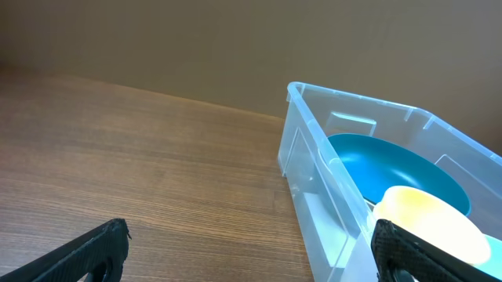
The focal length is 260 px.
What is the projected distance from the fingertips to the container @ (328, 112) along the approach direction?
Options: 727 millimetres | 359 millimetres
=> 359 millimetres
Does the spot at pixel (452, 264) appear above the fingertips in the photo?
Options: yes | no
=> no
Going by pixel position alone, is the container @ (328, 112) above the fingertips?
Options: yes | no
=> yes
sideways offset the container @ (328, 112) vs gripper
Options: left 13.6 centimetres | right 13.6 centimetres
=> right 13.6 centimetres
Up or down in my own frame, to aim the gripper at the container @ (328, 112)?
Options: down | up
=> down
